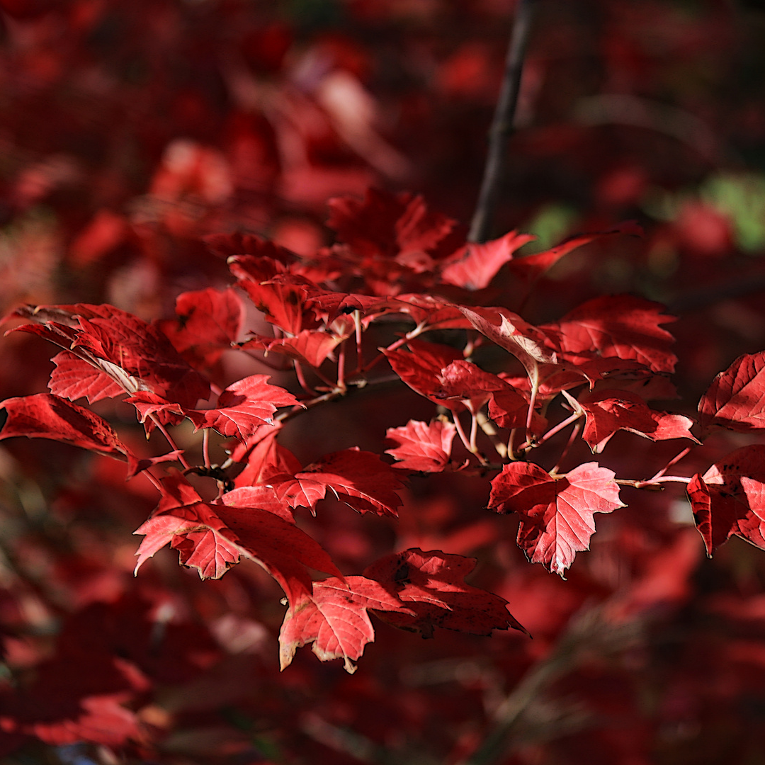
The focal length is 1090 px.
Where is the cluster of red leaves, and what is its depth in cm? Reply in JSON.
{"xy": [450, 375], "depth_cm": 50.4}
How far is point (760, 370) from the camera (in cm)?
51.5
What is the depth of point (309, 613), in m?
0.496
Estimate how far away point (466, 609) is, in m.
0.504
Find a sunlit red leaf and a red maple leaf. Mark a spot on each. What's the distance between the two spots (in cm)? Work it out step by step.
Sunlit red leaf: pixel (113, 352), depth ≈ 51.0 cm
Red maple leaf: pixel (229, 537), depth ≈ 47.1 cm
Gap in the image plane ≈ 10.3 cm
Depth gap = 51.0 - 47.1 = 3.9 cm
Distance = √(gap in the image plane² + depth gap²) = √(10.3² + 3.9²) = 11.0 cm
